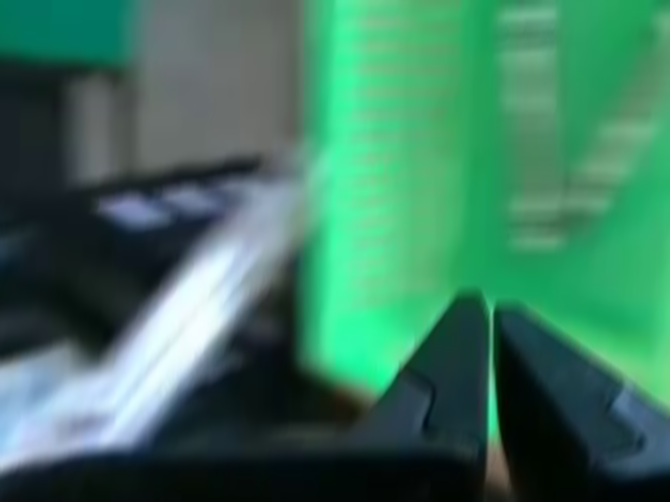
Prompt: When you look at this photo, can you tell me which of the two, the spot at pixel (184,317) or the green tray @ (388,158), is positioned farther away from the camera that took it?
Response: The spot at pixel (184,317)

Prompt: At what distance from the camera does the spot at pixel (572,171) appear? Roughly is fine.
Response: 8 inches

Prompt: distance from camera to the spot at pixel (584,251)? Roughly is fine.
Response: 8 inches

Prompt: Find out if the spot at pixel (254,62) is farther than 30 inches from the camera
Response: Yes

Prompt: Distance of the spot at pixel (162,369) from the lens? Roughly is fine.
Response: 10 inches

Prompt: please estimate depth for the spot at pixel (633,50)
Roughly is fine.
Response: 7 inches

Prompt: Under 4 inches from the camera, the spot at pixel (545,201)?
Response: No

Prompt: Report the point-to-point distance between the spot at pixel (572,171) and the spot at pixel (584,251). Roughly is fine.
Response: 1 inch

